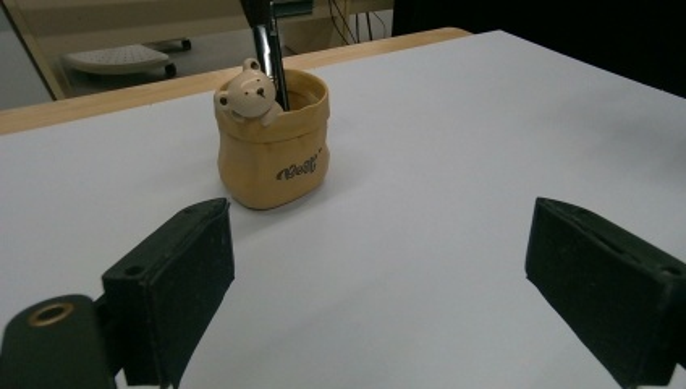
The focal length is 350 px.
Checking point (x=414, y=182) against the tan bag-shaped pen holder near (x=274, y=154), the farther from the camera turns out to be point (x=414, y=182).
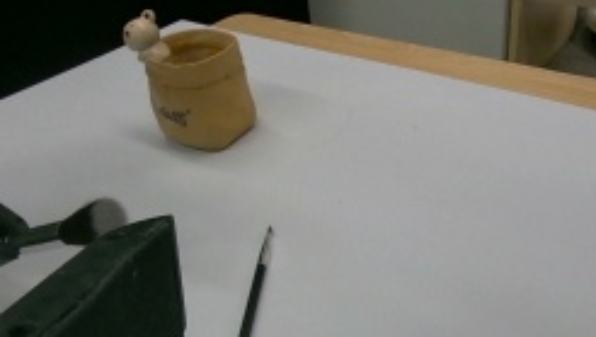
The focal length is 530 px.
Checking point (x=427, y=200) against point (x=15, y=151), the farther from the camera turns out to be point (x=15, y=151).
